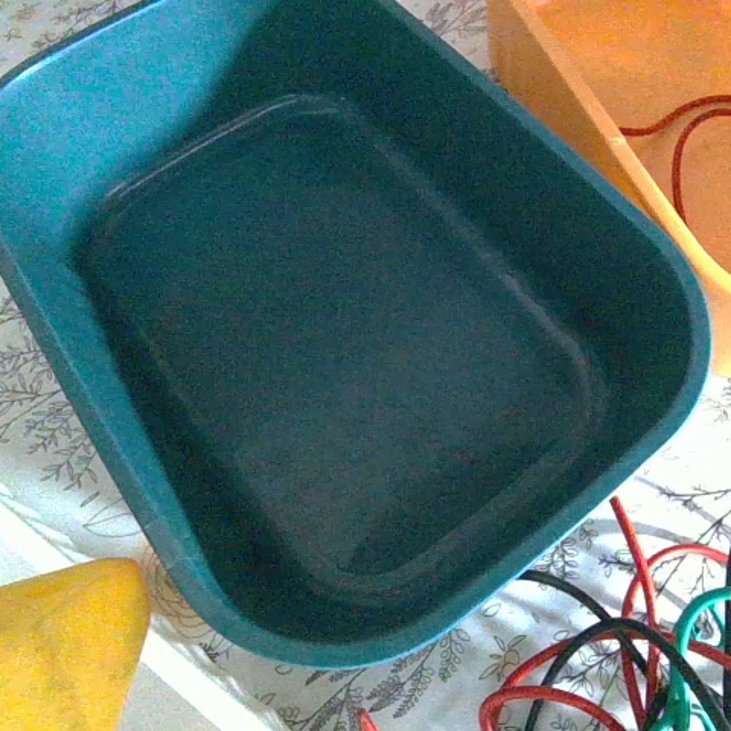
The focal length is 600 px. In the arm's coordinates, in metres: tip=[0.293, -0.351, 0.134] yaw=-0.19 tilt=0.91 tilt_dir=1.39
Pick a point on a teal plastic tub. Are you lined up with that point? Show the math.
Teal plastic tub: at (363, 335)
Where the gripper would land if lowered straight down: (440, 607)
Offset right in the image ≈ -0.029 m
Offset up in the image ≈ 0.104 m
Image right, in the arm's axes = (cos(yaw), sin(yaw)) = (cos(-0.19), sin(-0.19)) = (0.982, -0.189)
Image up, in the arm's axes = (-sin(yaw), cos(yaw)) = (0.189, 0.982)
Move = offset right × image right + offset up × image up = -0.029 × (0.982, -0.189) + 0.104 × (0.189, 0.982) = (-0.009, 0.108) m
New position = tip + move = (0.293, -0.351) + (-0.009, 0.108) = (0.284, -0.243) m
Length of the move = √((-0.009)² + 0.108²) = 0.108 m
Lined up (within 0.02 m)? 0.108 ≥ 0.02, so no
